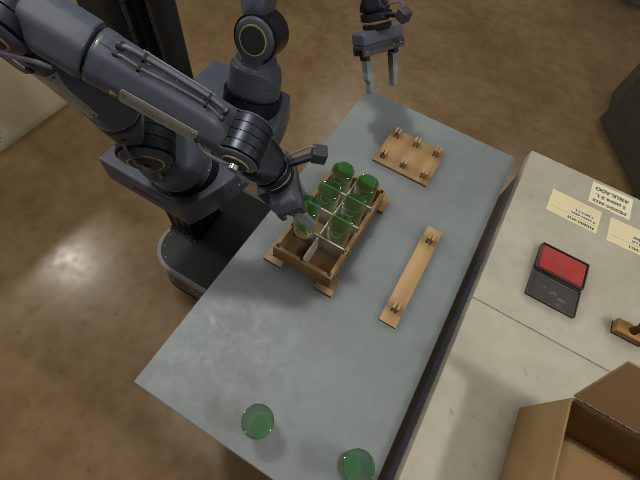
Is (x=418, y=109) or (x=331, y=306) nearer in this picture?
(x=331, y=306)

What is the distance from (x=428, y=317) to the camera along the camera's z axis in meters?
0.849

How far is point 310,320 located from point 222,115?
0.469m

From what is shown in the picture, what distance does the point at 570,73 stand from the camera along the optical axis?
8.865 ft

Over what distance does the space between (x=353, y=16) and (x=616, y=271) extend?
2.587 metres

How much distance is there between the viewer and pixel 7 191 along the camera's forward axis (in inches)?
73.44

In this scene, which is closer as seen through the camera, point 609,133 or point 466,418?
point 466,418

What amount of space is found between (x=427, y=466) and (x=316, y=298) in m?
0.373

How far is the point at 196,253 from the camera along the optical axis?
5.000 feet

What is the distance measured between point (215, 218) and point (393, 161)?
84.9 cm

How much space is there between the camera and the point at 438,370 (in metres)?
0.775

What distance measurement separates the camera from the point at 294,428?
72.1cm

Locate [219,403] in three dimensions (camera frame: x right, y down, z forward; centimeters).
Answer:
(-19.0, 30.9, 73.0)

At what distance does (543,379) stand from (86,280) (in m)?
1.736

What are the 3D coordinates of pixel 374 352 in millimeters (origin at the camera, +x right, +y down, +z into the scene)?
(113, 234, 802)

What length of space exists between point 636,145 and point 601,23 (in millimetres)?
1502

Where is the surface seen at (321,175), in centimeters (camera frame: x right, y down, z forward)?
(0.4, -16.9, 101.0)

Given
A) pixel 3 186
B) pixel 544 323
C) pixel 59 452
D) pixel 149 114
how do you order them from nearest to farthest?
pixel 149 114 → pixel 544 323 → pixel 59 452 → pixel 3 186

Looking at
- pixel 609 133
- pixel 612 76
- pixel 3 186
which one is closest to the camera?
pixel 3 186

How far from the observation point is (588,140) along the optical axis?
2394mm

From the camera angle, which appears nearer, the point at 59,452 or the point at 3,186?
the point at 59,452

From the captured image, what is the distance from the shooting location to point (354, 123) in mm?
1111

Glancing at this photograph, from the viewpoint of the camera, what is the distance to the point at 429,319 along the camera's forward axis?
0.847 meters
